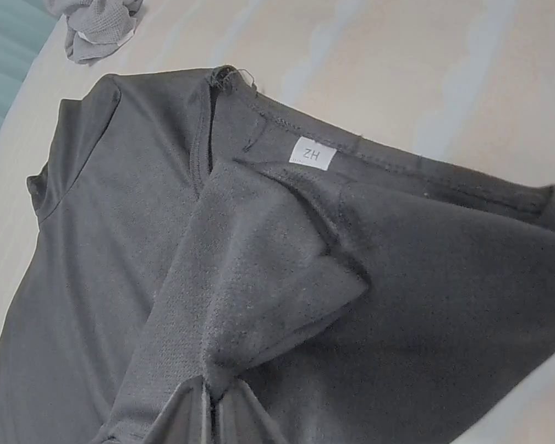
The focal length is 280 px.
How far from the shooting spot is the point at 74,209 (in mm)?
218

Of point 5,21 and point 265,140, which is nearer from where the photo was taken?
point 265,140

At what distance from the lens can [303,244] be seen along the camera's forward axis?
10.4cm

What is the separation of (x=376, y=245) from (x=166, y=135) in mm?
143

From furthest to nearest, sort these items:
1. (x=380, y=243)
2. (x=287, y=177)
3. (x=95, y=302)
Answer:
(x=95, y=302) → (x=287, y=177) → (x=380, y=243)

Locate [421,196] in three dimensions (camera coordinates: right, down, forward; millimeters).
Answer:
(54, -10, 106)

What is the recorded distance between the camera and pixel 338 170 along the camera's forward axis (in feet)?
0.41

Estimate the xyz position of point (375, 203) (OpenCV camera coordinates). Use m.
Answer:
(0.035, -0.007, 0.102)

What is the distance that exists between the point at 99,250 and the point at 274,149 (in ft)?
0.49

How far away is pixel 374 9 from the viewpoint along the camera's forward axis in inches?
5.38

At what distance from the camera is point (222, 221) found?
118 millimetres

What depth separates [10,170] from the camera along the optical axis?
43.6 cm

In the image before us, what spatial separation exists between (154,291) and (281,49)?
162 millimetres

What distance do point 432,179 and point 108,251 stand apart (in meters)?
0.20

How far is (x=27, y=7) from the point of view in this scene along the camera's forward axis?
0.74m

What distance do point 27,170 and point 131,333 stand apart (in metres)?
0.41

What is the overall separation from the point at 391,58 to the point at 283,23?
7.8 cm

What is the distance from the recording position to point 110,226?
0.19 metres

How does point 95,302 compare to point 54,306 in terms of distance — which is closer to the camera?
point 95,302

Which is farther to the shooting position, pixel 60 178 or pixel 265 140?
pixel 60 178

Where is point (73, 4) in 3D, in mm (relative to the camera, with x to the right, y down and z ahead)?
(-228, -273, 237)

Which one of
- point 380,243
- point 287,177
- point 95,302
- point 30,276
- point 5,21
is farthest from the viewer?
point 5,21

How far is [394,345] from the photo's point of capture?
0.304 feet
